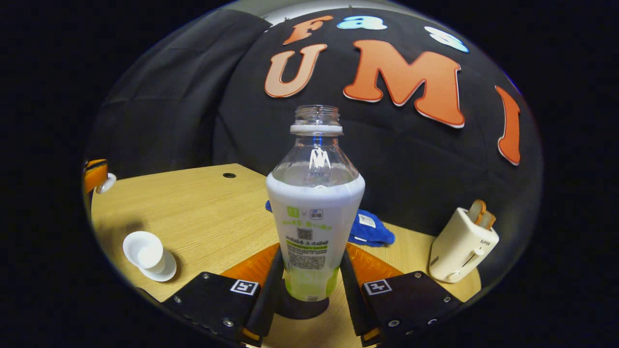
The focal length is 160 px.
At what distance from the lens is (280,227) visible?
8.6 centimetres

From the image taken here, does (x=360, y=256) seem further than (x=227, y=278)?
Yes

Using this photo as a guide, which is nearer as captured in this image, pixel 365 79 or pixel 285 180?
pixel 285 180

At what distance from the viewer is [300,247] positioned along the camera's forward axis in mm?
83

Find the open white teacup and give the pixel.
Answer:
(144, 253)

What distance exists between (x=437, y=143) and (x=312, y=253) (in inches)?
15.64

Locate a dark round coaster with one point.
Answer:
(302,310)

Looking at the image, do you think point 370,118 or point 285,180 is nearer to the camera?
point 285,180

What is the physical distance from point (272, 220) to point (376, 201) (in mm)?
286

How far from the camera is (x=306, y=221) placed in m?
0.074

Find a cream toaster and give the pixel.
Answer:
(459, 247)

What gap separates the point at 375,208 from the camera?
414 mm

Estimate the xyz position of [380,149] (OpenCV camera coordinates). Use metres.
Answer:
(0.182, -0.084, 0.368)

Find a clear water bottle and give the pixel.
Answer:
(314,212)

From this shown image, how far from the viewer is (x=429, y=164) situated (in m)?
0.305

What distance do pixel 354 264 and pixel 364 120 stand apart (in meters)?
0.388

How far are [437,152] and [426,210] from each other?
0.178 metres

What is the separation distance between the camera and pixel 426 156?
304 millimetres

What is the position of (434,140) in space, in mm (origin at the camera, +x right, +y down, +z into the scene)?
(307, -105, 283)

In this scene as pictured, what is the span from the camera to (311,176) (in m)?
0.074

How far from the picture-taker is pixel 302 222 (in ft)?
0.244
